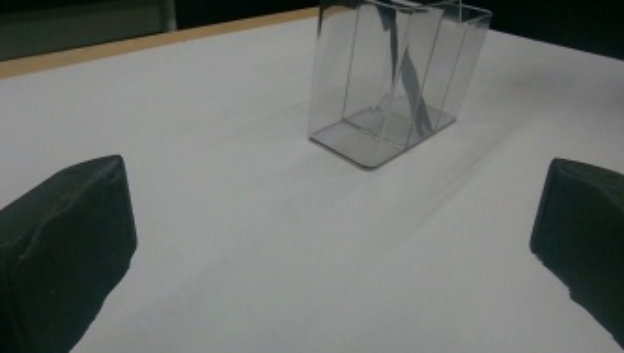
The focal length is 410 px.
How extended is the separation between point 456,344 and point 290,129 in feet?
0.627

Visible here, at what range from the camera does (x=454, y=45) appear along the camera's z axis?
0.269 meters

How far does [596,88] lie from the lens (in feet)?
1.431

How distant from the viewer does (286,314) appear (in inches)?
6.79

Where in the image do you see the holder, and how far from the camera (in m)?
[395, 75], 0.239 m

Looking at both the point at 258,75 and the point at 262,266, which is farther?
the point at 258,75

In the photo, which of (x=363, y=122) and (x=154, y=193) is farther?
(x=363, y=122)

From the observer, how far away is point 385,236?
21.9cm

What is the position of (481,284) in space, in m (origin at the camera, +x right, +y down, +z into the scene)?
(0.082, 0.052, 0.196)

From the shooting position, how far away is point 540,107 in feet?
1.257

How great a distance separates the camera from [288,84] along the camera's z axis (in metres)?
0.375

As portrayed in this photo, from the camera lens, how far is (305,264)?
0.646ft

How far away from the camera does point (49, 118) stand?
290mm

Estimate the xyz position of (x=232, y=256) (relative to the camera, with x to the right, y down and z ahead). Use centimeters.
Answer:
(-3.9, 3.9, 19.7)

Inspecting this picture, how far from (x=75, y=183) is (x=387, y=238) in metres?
0.172

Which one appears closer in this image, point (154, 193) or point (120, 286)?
point (120, 286)

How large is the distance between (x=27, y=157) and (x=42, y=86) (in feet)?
0.368

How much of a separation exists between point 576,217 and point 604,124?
364 mm
